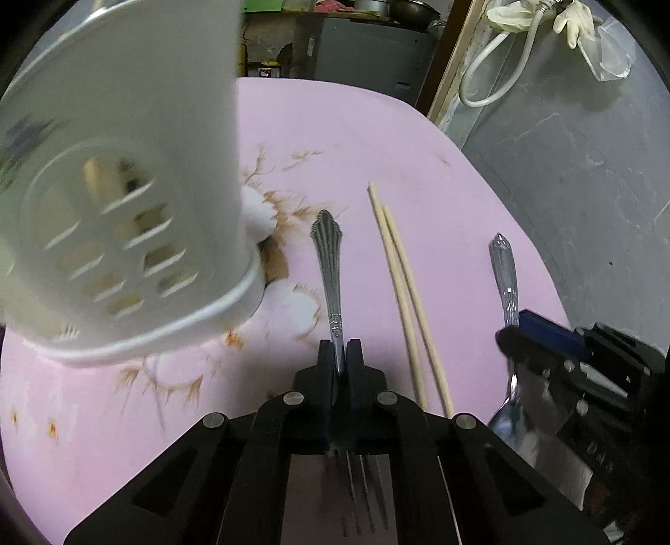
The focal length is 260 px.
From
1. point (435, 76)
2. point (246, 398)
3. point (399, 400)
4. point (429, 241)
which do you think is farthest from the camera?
point (435, 76)

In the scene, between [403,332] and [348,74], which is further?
[348,74]

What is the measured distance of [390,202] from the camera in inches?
7.29

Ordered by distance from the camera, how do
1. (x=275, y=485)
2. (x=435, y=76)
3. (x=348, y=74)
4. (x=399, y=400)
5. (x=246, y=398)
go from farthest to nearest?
(x=348, y=74)
(x=435, y=76)
(x=246, y=398)
(x=399, y=400)
(x=275, y=485)

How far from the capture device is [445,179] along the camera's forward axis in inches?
8.46

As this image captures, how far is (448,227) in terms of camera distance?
0.180 meters

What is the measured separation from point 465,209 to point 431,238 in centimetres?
5.9

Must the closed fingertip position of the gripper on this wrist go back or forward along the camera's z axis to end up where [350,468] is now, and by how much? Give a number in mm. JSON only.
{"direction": "back", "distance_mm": 33}

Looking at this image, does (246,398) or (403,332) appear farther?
(403,332)

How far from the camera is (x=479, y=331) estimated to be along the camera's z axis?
0.140 meters

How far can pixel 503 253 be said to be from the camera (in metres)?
0.168

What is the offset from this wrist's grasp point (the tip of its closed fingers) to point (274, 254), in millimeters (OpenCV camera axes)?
(-37, -52, 19)

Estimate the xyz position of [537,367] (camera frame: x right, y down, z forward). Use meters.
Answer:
(0.113, 0.048, 0.106)

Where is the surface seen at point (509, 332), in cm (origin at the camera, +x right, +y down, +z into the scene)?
(10.5, 3.0, 12.9)

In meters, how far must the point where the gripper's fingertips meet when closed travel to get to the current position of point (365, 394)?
0.049

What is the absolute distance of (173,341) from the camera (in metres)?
0.094

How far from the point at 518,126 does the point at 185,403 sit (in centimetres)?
86.0

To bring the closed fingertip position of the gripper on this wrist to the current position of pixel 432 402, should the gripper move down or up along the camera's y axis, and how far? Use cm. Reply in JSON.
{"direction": "down", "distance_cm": 2.8}

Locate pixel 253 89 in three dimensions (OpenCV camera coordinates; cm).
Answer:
(-11.3, -26.2, 26.3)

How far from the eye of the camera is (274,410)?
2.82 inches

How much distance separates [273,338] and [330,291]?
1.61 inches

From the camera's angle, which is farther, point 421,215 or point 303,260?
point 421,215

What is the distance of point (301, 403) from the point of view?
0.248 ft

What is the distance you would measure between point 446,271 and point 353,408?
0.385ft

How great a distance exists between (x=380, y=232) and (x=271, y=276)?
0.077 metres

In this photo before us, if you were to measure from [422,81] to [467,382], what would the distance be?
1218 mm

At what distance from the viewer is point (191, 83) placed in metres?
0.028
